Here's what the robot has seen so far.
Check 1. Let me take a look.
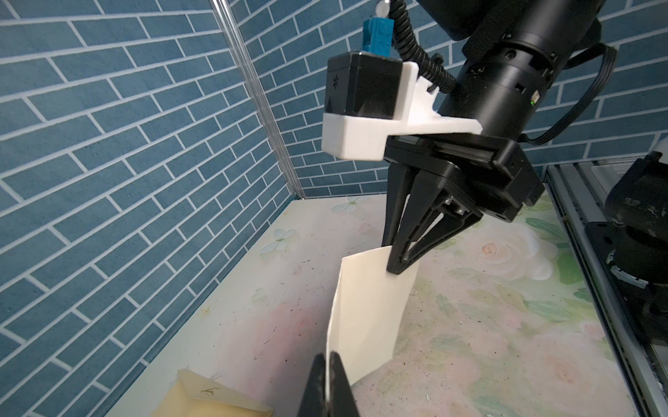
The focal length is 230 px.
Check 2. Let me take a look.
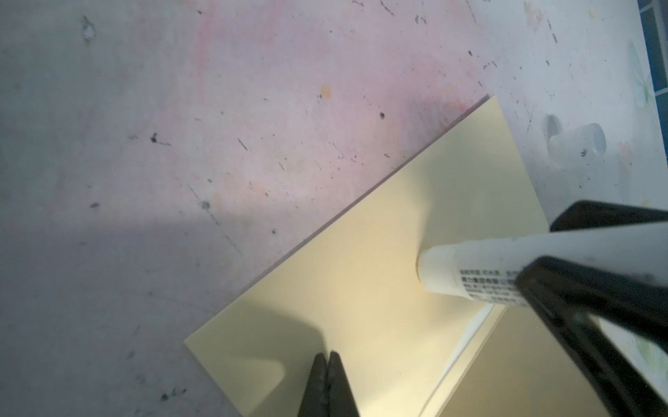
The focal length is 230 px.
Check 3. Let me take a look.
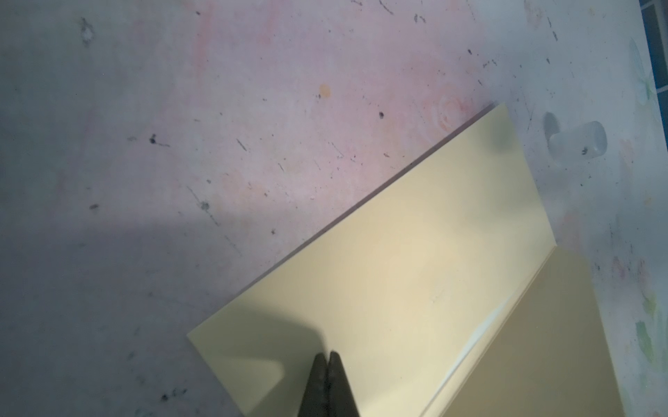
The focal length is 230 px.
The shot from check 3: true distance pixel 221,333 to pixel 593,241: 12 inches
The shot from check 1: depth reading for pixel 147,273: 20 inches
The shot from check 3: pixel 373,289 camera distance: 4 inches
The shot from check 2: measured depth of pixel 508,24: 7 inches
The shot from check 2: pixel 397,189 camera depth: 5 inches
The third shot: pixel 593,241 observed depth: 8 inches
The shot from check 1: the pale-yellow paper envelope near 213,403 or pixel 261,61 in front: the pale-yellow paper envelope near 213,403
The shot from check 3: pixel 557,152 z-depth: 7 inches
